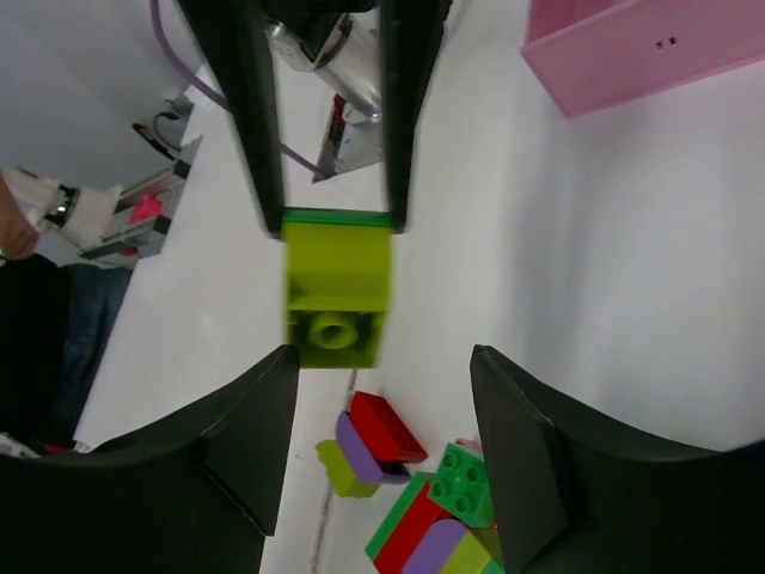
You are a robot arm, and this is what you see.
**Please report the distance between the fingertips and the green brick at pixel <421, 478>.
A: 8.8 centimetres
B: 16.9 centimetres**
B: 16.9 centimetres

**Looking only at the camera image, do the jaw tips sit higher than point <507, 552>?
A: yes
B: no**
A: yes

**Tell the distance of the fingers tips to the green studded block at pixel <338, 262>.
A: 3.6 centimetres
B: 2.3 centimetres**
A: 3.6 centimetres

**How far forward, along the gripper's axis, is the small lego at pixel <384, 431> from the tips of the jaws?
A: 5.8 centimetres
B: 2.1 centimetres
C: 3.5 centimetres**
A: 5.8 centimetres

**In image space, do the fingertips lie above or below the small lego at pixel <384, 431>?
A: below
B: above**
B: above

